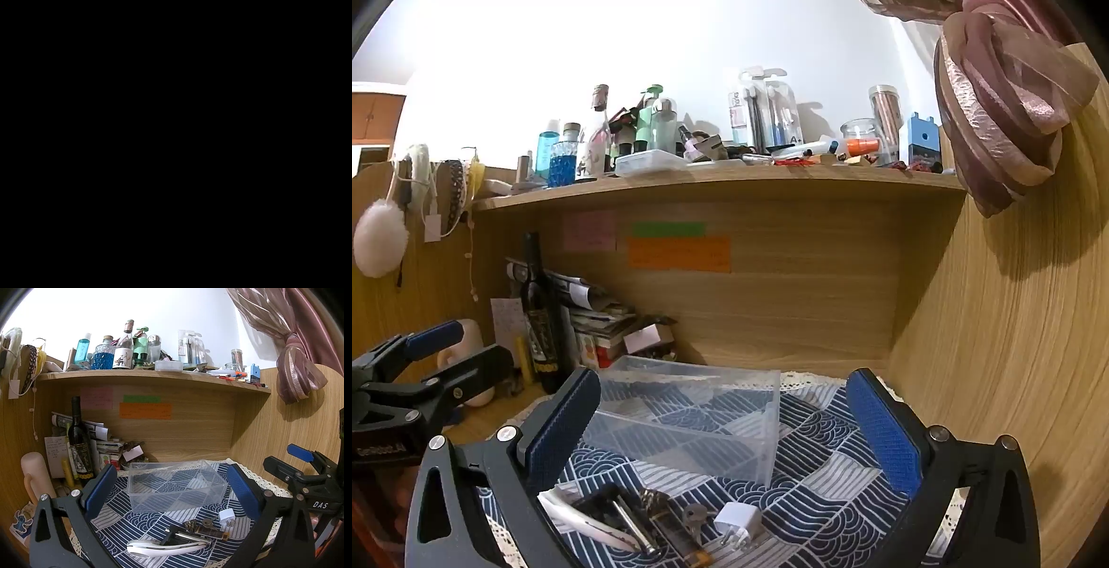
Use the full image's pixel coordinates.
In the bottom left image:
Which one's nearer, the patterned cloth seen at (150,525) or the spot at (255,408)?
The patterned cloth seen at (150,525)

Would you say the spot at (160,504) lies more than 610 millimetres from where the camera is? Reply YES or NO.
NO

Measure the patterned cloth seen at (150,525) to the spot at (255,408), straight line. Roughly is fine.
537 millimetres

